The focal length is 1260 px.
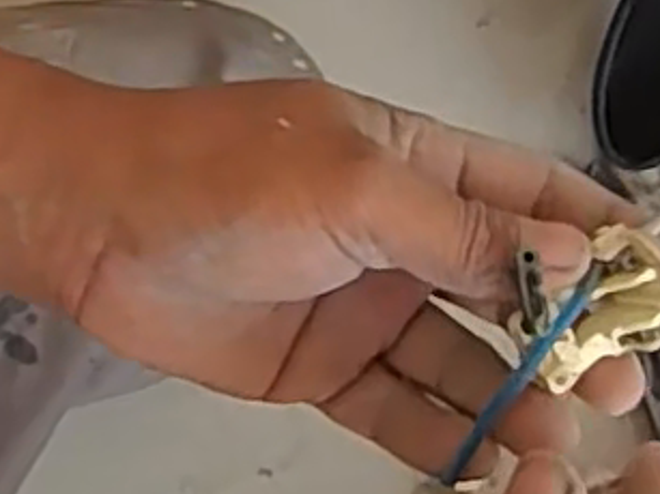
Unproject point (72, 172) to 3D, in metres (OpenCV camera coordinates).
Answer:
(-0.060, -0.017, 0.290)

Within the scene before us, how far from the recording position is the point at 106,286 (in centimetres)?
29.7

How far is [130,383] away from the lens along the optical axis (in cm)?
60.3

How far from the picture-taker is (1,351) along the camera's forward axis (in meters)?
0.514

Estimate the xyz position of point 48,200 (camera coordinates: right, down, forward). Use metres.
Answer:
(-0.066, -0.011, 0.294)

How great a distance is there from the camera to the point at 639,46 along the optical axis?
2.125 ft

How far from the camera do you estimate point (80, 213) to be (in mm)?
292

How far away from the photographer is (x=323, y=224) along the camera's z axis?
27.7 centimetres

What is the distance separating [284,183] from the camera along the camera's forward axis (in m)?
0.279

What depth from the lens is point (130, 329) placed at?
0.304 meters

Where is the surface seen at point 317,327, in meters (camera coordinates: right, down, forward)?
(-0.003, 0.020, 0.325)

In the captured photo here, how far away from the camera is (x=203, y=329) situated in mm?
310
